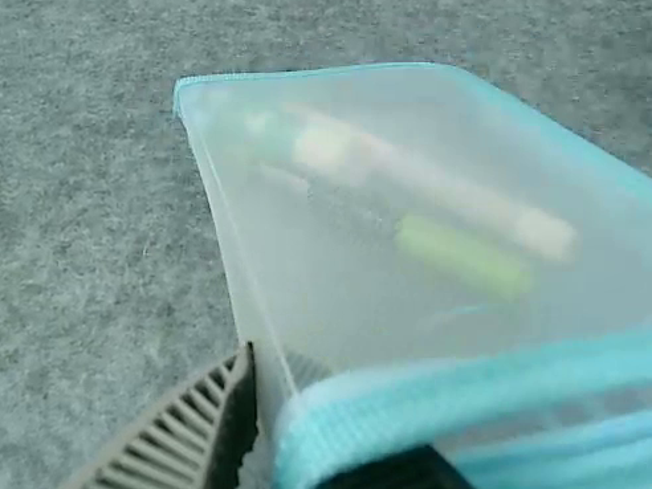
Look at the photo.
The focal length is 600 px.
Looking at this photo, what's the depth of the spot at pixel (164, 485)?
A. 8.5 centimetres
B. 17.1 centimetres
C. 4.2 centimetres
A
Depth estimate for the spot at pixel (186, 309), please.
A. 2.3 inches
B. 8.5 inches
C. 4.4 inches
B
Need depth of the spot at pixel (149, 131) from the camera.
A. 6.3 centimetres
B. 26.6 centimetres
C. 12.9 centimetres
B
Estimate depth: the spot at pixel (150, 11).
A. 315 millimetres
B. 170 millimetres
A
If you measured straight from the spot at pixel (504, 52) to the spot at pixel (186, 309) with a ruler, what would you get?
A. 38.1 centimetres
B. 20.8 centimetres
B
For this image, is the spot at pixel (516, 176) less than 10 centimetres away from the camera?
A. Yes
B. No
B
